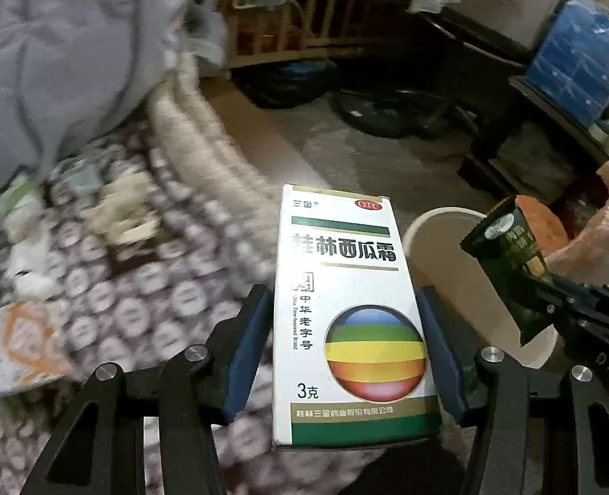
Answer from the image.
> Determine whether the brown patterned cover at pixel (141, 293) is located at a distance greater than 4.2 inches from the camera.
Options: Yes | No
Yes
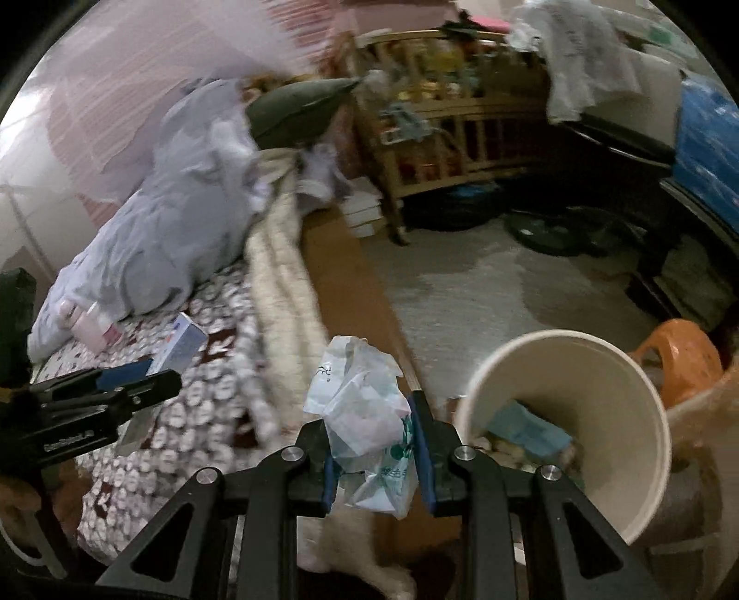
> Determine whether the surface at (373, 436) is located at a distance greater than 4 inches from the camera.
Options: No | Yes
No
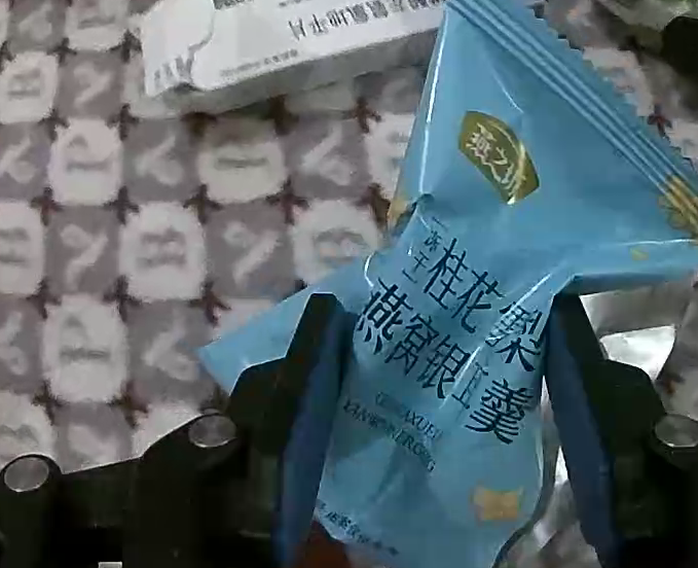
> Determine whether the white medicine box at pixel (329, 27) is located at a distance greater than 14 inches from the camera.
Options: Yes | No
No
